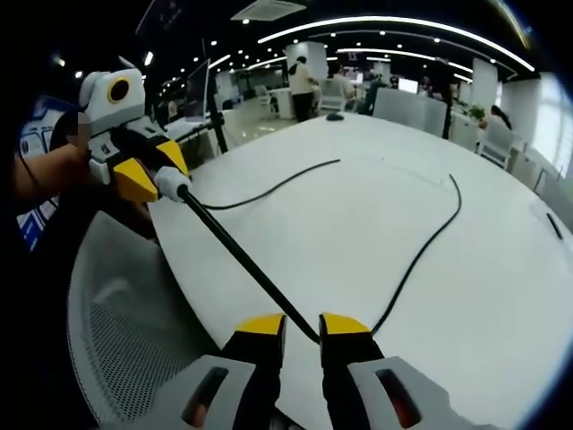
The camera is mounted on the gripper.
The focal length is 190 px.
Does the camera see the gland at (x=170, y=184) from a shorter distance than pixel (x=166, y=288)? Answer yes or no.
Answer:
Yes.
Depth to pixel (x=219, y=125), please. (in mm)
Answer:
That's 716 millimetres.
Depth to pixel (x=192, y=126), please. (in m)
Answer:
Around 0.562 metres.
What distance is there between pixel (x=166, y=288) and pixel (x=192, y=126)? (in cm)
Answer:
About 58.4 centimetres, straight-line.
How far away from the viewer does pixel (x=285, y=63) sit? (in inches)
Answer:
170.5 inches from the camera.
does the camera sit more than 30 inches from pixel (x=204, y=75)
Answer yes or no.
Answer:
No.
